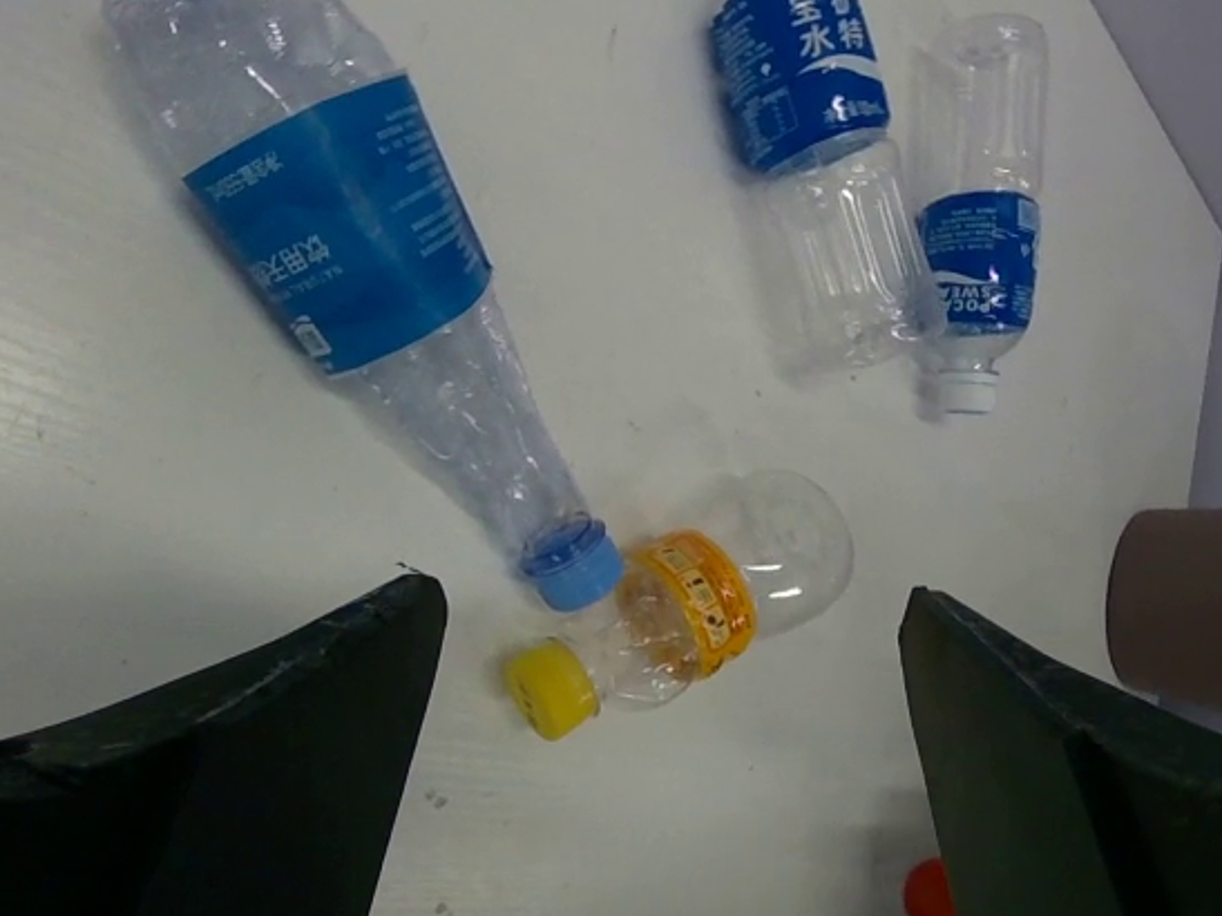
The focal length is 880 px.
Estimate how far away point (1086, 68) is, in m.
0.652
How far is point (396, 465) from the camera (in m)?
0.294
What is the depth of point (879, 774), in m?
0.499
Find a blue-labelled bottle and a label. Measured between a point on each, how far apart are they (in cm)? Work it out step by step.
Blue-labelled bottle: pixel (979, 153), depth ~ 45.6 cm
Label: pixel (338, 208), depth ~ 22.7 cm
Difference across the image ~ 26.2 cm
Depth difference = 45.6 - 22.7 = 22.9 cm
Distance = sqrt(difference across the image**2 + depth difference**2) = sqrt(26.2**2 + 22.9**2) = 34.8 cm
